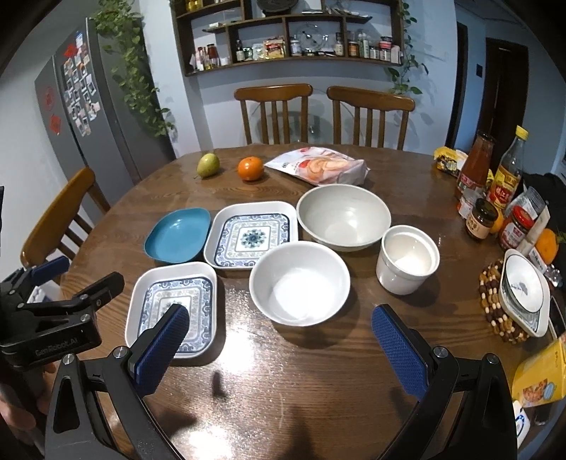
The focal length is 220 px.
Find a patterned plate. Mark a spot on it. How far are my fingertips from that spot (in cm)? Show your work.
Where the fingertips would meet: at (282, 302), depth ≈ 12.9 cm
Patterned plate: at (248, 235), depth ≈ 36.1 cm
Forward = object depth − fingertip depth = 36.1 − 12.9 = 23.2 cm
Right of the fingertips ≈ -5.6 cm
Down from the fingertips ≈ -4.8 cm
Distance = √(forward² + right² + down²) = √(23.2² + (-5.6)² + (-4.8)²) = 24.3 cm
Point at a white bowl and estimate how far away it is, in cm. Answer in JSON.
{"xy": [299, 283], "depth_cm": 28.7}
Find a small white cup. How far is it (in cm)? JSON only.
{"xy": [409, 256], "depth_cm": 27.1}
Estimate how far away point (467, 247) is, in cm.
29.7
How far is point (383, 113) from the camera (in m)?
0.845
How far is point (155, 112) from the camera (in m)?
1.040
